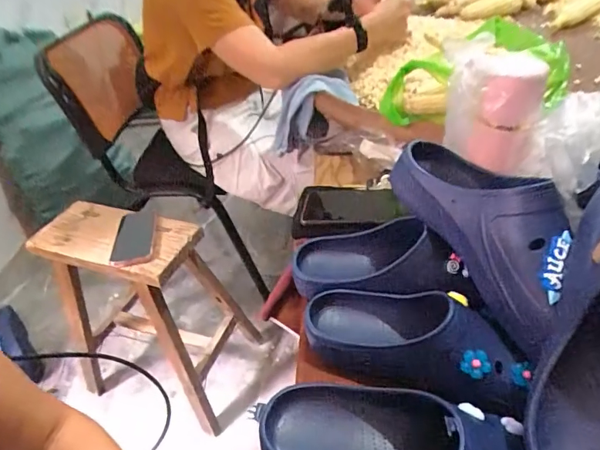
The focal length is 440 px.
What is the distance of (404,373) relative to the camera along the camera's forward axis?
0.433 metres

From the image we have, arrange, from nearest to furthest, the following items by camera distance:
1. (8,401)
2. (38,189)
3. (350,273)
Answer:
1. (8,401)
2. (350,273)
3. (38,189)

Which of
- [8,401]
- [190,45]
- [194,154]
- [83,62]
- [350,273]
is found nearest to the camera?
[8,401]

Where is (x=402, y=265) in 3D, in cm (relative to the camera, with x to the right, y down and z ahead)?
(11.6, 4.5, 49.0)

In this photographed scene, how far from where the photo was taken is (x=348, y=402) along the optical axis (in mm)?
407

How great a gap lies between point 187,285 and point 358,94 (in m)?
1.021

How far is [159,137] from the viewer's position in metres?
1.324

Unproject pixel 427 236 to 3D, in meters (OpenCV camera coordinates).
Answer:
(0.139, 0.012, 0.475)

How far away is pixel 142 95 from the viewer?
1236 mm

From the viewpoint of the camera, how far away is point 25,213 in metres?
1.900

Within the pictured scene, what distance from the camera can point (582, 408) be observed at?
0.298 metres

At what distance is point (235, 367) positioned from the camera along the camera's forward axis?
1.261m

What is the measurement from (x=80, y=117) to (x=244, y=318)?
698 mm

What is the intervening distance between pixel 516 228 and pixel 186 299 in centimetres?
127.6

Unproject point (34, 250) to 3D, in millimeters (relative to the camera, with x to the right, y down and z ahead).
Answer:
(-591, 56, 970)

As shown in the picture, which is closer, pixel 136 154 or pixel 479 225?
pixel 479 225

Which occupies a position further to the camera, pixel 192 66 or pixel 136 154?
pixel 136 154

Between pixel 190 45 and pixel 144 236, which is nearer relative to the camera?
pixel 144 236

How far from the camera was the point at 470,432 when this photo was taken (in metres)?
0.347

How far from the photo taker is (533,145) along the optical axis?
1.535 feet

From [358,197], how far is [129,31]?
4.029 ft

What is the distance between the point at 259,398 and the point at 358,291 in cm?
81.8

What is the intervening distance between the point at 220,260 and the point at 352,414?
1.416 metres
